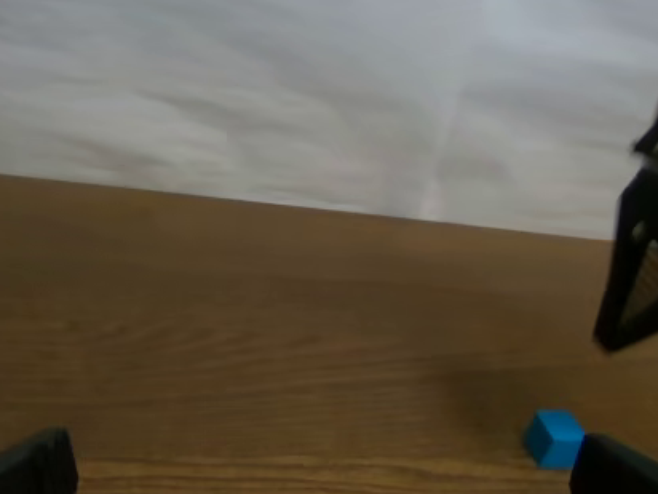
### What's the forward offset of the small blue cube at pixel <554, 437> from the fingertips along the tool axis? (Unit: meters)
0.188

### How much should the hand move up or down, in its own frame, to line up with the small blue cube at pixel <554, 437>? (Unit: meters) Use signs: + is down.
0.168

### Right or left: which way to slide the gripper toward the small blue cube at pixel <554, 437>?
right

